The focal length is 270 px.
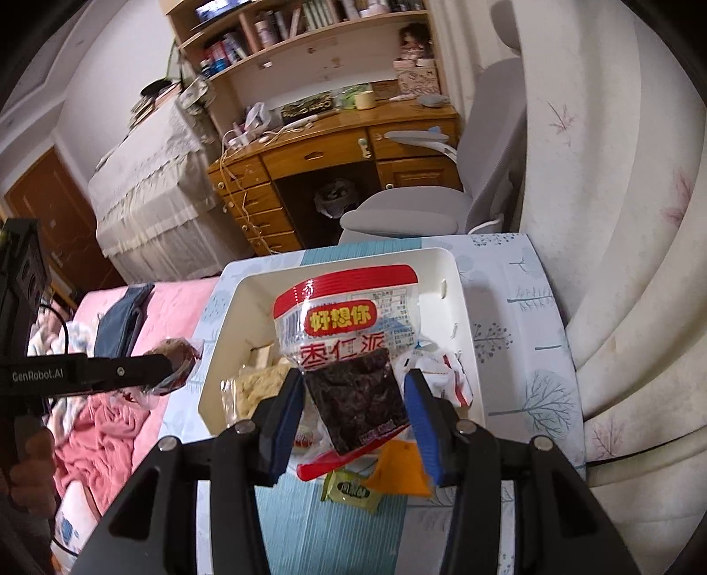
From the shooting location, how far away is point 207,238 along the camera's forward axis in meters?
1.355

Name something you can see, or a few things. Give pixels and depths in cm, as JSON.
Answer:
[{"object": "orange packet", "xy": [402, 469], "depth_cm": 17.3}, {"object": "green candy", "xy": [351, 489], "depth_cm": 25.1}, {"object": "white bin", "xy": [446, 265], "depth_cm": 33.8}]

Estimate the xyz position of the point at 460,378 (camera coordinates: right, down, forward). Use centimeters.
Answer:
(11.6, 8.1, 27.4)

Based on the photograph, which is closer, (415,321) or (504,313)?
(415,321)

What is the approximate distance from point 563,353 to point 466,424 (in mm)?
323

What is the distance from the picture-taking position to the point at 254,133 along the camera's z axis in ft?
3.659

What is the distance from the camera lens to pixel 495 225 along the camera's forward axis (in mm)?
532

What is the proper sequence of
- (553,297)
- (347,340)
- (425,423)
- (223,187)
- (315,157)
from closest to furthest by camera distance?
(425,423) → (347,340) → (553,297) → (315,157) → (223,187)

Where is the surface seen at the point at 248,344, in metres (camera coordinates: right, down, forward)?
(-0.164, 0.061, 0.395)

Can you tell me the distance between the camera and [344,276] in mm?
120

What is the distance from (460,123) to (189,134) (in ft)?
4.300

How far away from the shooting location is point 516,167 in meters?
0.441

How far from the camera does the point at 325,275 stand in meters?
0.119

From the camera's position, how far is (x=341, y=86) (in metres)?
1.130

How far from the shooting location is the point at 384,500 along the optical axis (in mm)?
247

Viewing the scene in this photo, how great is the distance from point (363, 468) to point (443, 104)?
3.990 ft

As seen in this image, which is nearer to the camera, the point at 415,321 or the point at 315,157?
the point at 415,321

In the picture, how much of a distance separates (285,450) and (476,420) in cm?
19.8
